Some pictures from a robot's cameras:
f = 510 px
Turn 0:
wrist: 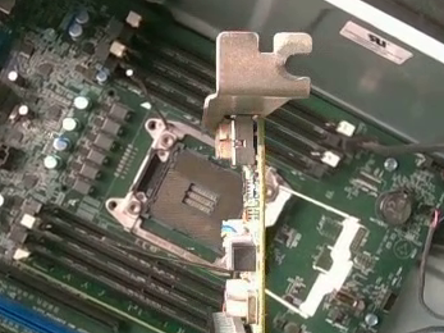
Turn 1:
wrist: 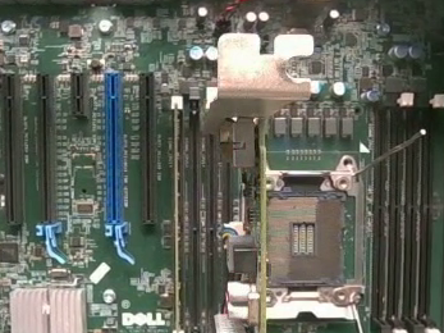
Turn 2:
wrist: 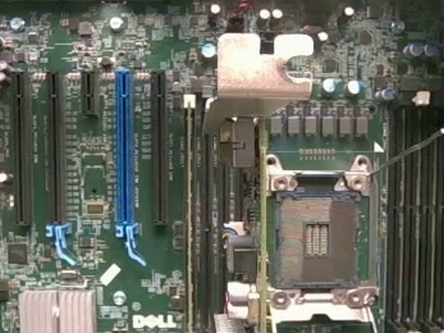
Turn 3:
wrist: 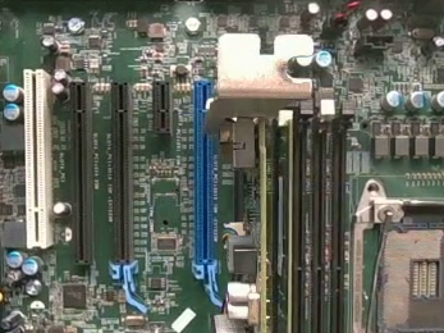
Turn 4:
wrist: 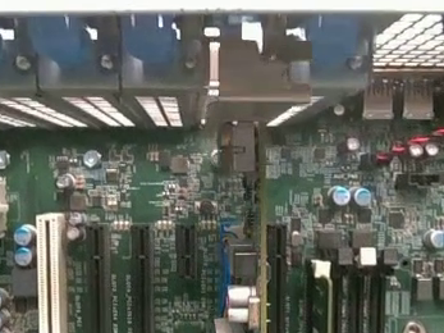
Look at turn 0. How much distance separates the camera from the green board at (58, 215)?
311 mm
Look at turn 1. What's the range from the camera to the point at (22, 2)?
304 mm
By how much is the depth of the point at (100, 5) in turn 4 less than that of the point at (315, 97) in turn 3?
175 mm
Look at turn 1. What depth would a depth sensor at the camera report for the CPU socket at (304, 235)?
313 mm
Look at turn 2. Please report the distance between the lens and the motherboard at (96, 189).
301 mm
